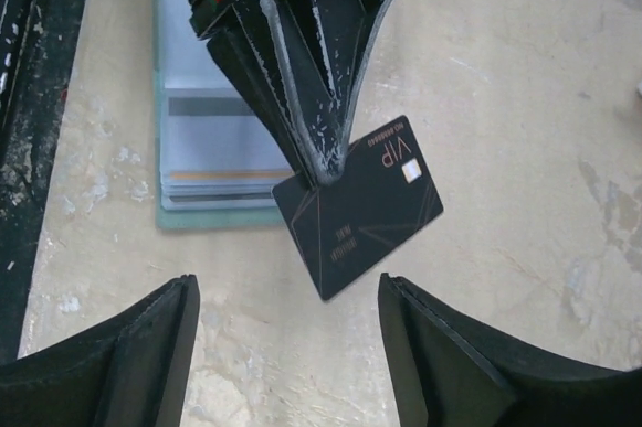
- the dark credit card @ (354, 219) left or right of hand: right
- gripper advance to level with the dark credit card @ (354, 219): 5.9 cm
